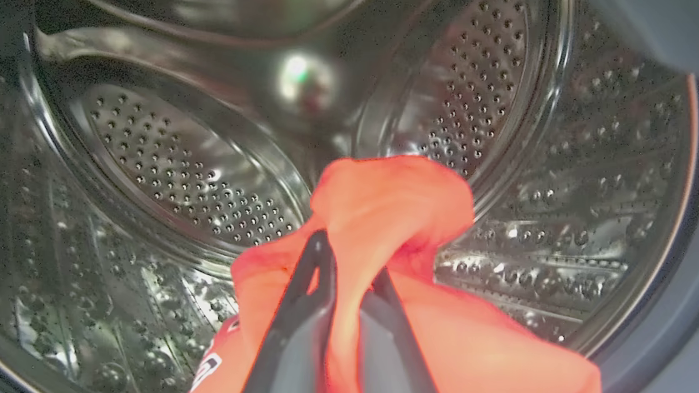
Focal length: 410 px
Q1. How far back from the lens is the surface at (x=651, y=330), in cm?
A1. 18.5 cm

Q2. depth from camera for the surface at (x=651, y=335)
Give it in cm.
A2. 18.5 cm

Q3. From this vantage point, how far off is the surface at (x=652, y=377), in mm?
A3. 177 mm

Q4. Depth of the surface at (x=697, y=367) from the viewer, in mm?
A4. 156 mm

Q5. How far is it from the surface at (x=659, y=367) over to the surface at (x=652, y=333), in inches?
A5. 0.6 in

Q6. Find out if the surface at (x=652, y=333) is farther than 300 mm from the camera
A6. No

